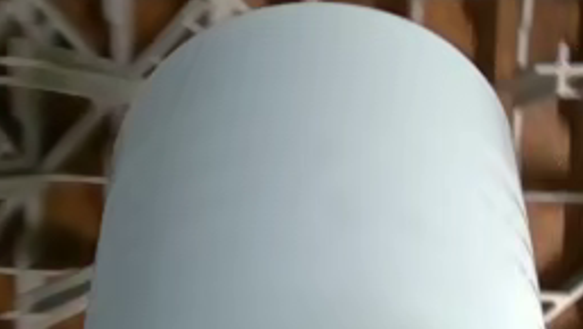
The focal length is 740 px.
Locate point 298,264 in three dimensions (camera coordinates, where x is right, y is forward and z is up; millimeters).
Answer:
(1, 79, -11)

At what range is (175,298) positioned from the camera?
8.1 centimetres

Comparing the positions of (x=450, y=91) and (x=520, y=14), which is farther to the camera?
(x=520, y=14)

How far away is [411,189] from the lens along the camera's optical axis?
0.288 feet

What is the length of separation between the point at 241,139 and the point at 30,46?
0.754ft

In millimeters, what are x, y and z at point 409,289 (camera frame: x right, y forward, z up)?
(13, 79, -14)

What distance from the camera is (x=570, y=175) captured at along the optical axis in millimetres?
280

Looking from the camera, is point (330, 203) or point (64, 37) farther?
point (64, 37)

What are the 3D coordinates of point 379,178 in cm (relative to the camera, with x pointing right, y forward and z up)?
(1.0, 8.7, -0.2)

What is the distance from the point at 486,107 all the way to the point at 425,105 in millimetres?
15

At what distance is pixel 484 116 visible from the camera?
106mm

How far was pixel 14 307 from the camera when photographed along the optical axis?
0.308 m

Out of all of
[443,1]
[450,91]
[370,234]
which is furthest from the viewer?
[443,1]

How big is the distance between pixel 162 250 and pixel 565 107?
0.229 metres

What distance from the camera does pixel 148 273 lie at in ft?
0.279

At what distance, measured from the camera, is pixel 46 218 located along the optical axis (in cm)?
30.5

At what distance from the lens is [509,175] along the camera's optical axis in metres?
0.105

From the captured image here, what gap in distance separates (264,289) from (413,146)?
28 millimetres

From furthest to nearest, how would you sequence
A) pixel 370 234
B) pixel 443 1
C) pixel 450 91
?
pixel 443 1 > pixel 450 91 > pixel 370 234

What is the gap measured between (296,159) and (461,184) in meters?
0.021

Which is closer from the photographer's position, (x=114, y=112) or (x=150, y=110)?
(x=150, y=110)

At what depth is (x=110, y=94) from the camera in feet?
0.953
